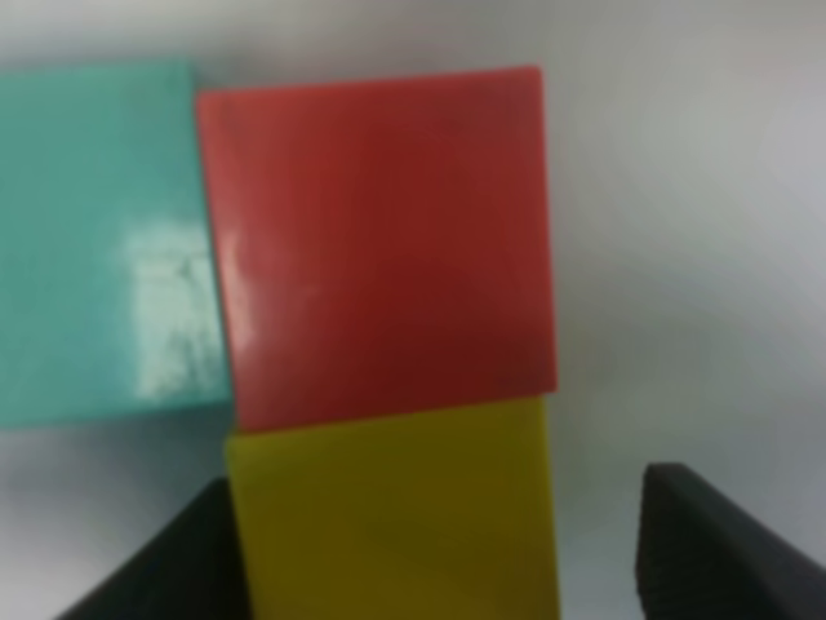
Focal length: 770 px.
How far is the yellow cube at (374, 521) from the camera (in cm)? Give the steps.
Actual size ≈ 4.0 cm
Opposite edges: (239, 531), (552, 508)
Size in the image = √((552 - 239)² + (531 - 508)²) = 314 px
Distance = focal length · actual size / size in the image = 770 · 4.0 / 314 = 9.8 cm
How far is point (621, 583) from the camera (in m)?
0.11
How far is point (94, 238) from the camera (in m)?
0.10
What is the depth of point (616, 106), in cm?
13.1
